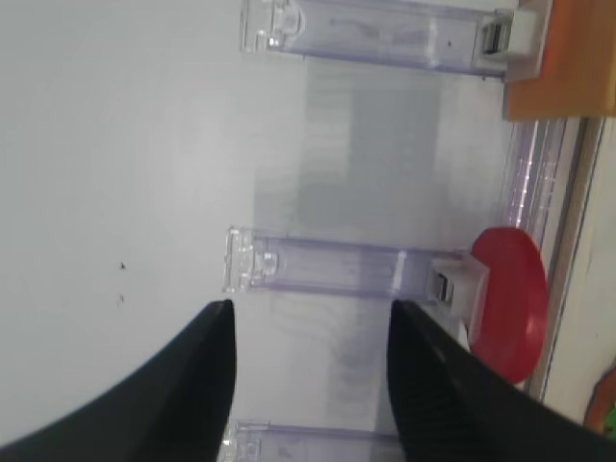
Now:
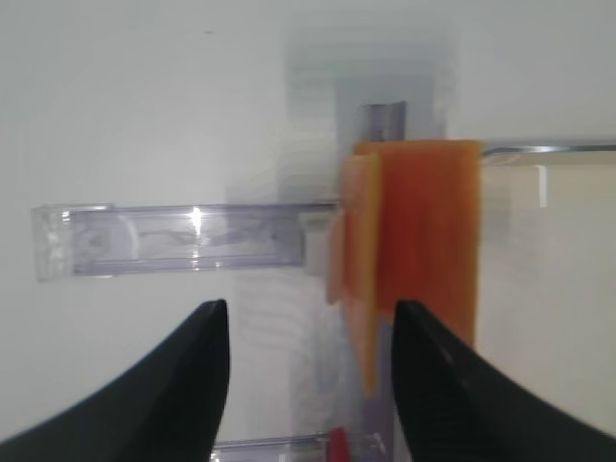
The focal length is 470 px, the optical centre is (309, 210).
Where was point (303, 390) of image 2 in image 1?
[442, 204]
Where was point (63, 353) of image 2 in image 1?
[233, 134]
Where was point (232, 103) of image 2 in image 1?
out of view
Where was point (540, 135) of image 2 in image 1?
out of view
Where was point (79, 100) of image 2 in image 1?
out of view
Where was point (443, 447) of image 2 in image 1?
on the gripper
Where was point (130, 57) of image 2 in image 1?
out of view
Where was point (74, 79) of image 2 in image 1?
out of view
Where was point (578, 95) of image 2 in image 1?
out of view
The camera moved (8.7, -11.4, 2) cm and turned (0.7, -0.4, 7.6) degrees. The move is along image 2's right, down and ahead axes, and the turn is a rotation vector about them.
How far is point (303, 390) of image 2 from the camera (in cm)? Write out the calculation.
Same point in image 1: (442, 204)
Lens distortion: small
With the camera's turn undone = (442, 204) rotated by (-0.7, 0.4, -7.6) degrees = (444, 192)
Shift in y = 192 - 390 = -198 px
Pixels from centre = 192 - 210 = -18 px
Depth = (focal length × move down - pixels from centre × move ahead) / shift = (470 × (-11.4) - (-18) × 2) / (-198) = (-5358 - (-36)) / (-198) = -5322 / (-198) = 26.9 cm
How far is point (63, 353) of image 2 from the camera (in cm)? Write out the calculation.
Same point in image 1: (233, 134)
Lens distortion: small
With the camera's turn undone = (233, 134) rotated by (-0.7, 0.4, -7.6) degrees = (228, 150)
Shift in y = 150 - 353 = -203 px
Pixels from centre = 150 - 210 = -60 px
Depth = (focal length × move down - pixels from centre × move ahead) / shift = (470 × (-11.4) - (-60) × 2) / (-203) = (-5358 - (-120)) / (-203) = -5238 / (-203) = 25.8 cm
